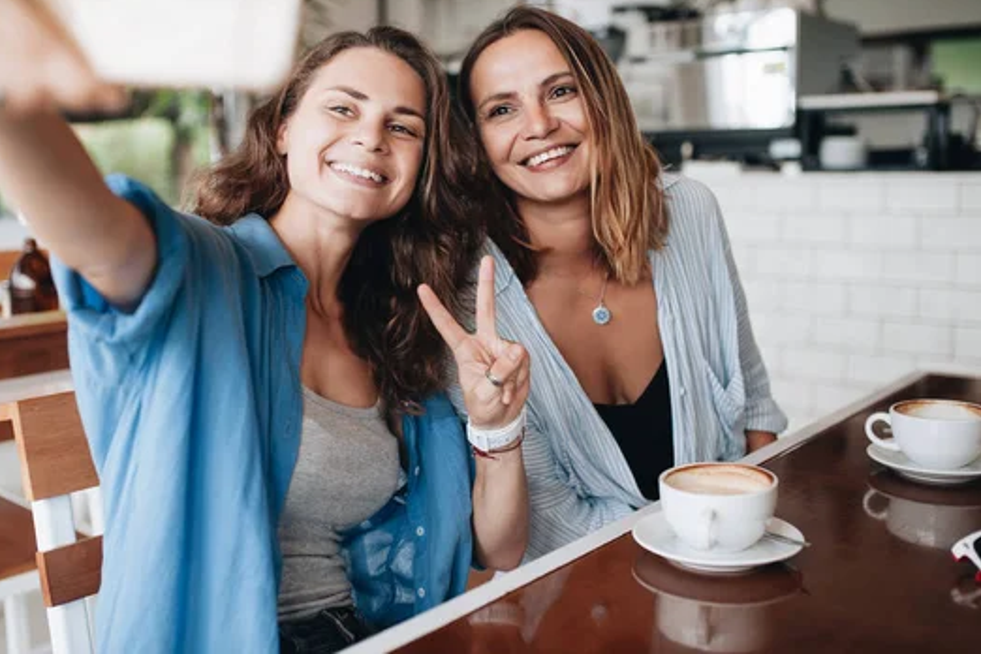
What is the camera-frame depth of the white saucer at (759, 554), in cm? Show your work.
Edges: (632, 536), (809, 544)
Real size across the view ≈ 16.8 cm
Size in pixels = √((809 − 632)² + (544 − 536)²) = 177 px
Focal length ≈ 1040 px
Distance from the camera = focal length × real size / size in pixels = 1040 × 16.8 / 177 = 98.7 cm
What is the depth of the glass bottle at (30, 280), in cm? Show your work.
Edges: (27, 238), (35, 312)
Real size across the view ≈ 20.2 cm
Size in pixels = √((35 − 27)² + (312 − 238)²) = 74 px
Distance from the camera = focal length × real size / size in pixels = 1040 × 20.2 / 74 = 283.9 cm
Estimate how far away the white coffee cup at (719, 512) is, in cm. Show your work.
Edges: (659, 502), (776, 502)
Real size across the view ≈ 10.9 cm
Size in pixels = 776 − 659 = 117 px
Distance from the camera = focal length × real size / size in pixels = 1040 × 10.9 / 117 = 96.9 cm
